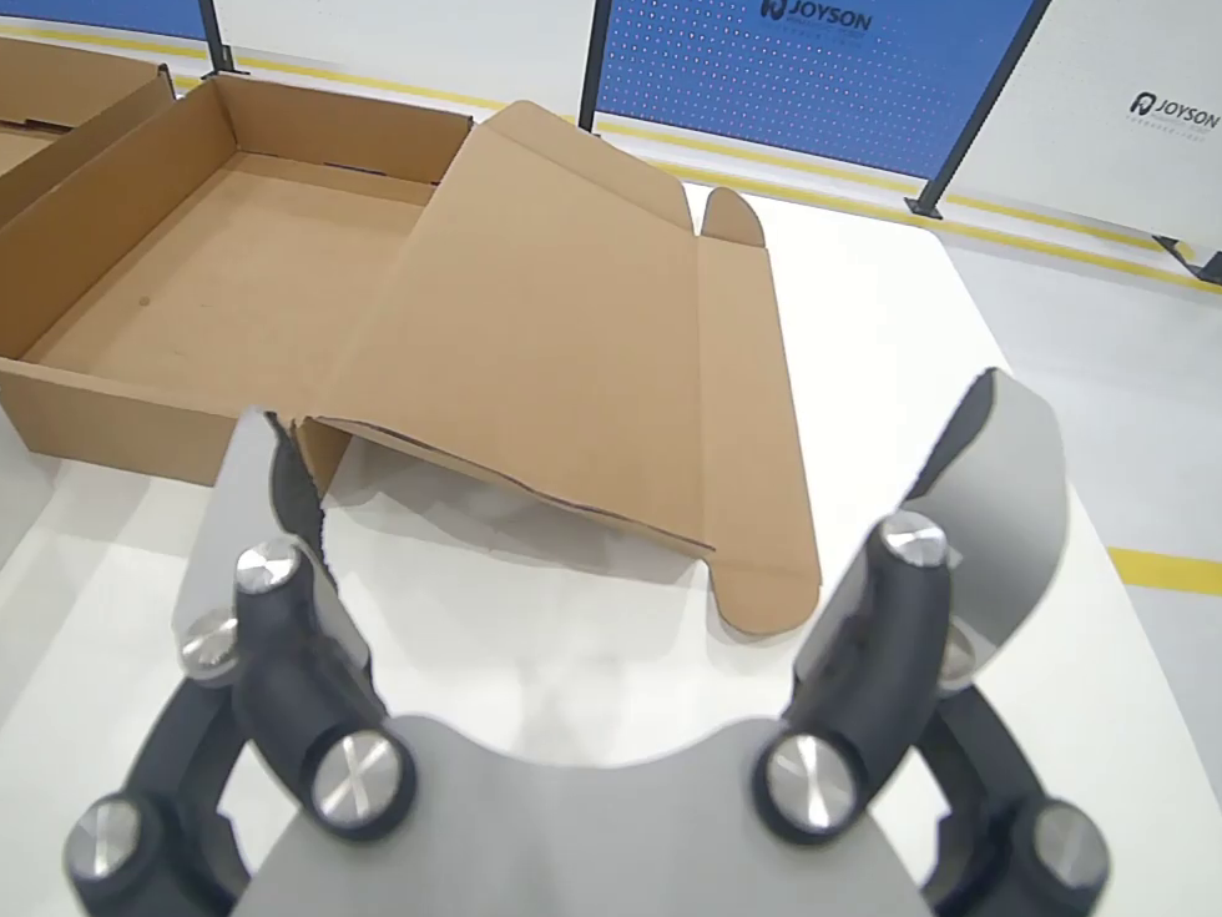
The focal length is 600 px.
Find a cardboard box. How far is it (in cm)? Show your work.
Location: (533, 323)
Endpoints: (26, 211), (792, 407)
Size in the image = √((792 − 26)² + (407 − 211)²) = 791 px
Real size ≈ 48.1 cm
Distance from the camera = focal length × real size / size in the image = 600 × 48.1 / 791 = 36.5 cm
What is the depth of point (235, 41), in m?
2.319
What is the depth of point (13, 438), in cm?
24.2
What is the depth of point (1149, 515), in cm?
147.7
